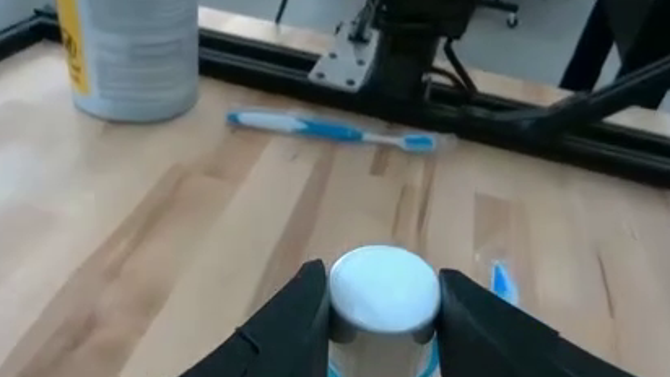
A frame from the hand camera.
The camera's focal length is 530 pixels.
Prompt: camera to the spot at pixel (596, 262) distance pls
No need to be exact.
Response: Approx. 15 inches

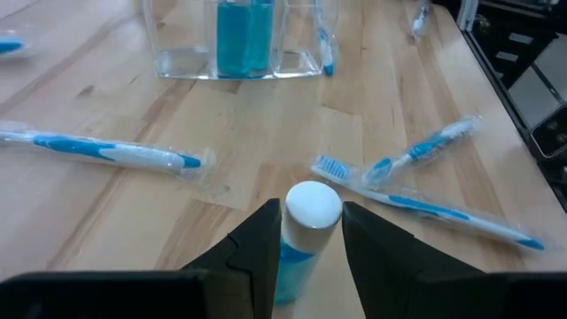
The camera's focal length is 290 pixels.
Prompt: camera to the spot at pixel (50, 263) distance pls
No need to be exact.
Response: Approx. 6 inches

